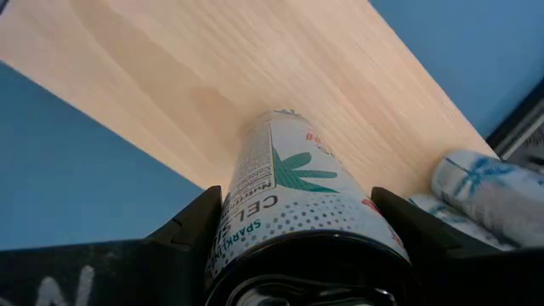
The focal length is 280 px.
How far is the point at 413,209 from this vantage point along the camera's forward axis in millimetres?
86

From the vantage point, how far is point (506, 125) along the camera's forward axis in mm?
307

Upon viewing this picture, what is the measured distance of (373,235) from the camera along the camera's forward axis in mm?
65

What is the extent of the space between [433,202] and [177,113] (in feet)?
0.78

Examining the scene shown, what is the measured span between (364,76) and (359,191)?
0.16 meters

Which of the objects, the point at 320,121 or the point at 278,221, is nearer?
the point at 278,221

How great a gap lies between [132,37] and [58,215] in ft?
0.53

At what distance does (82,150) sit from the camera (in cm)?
21.8

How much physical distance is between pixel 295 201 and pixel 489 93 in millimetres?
333

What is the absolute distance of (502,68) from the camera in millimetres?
293

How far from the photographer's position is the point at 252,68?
0.669 feet

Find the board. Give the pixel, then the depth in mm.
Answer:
(212, 69), 199 mm

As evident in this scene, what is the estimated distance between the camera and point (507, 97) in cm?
30.6

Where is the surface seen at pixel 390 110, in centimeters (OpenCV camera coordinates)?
(10.0, -3.8, 23.7)

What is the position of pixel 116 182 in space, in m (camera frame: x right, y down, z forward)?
(-0.134, 0.024, 0.231)

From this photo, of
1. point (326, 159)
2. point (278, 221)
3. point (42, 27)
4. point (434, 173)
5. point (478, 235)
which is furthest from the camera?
point (434, 173)

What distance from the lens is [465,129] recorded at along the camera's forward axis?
25.9 centimetres
